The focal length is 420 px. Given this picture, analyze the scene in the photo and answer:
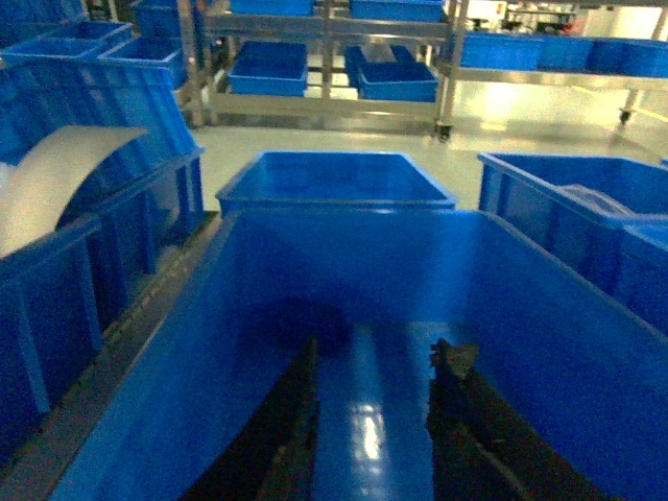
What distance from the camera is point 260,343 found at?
1.656 feet

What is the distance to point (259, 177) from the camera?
82.1 cm

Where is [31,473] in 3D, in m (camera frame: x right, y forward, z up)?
(-0.241, 0.328, -0.165)

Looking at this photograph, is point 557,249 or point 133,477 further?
point 557,249

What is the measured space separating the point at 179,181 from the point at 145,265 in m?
0.208

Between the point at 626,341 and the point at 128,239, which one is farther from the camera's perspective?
the point at 128,239

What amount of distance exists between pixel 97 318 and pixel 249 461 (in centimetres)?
48.6

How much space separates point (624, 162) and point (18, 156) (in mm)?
1105

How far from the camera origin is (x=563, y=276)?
1.163 feet

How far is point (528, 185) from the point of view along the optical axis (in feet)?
2.282

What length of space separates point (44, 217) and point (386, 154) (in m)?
0.657

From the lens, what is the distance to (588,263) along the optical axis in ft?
1.797

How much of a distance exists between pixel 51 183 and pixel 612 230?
0.619 meters

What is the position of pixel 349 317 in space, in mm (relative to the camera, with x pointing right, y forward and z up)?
(8, 552, -74)

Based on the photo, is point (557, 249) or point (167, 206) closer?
point (557, 249)

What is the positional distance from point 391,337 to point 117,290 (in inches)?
13.96

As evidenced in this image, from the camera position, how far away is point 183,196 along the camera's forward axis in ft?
2.637

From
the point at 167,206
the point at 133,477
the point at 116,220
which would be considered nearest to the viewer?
the point at 133,477

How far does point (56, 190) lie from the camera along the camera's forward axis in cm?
41.9

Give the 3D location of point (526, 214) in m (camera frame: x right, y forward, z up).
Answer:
(0.319, 0.730, 0.082)

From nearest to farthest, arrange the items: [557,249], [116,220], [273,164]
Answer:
[116,220], [557,249], [273,164]

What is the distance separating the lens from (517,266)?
0.429 meters

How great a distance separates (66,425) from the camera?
1.224ft
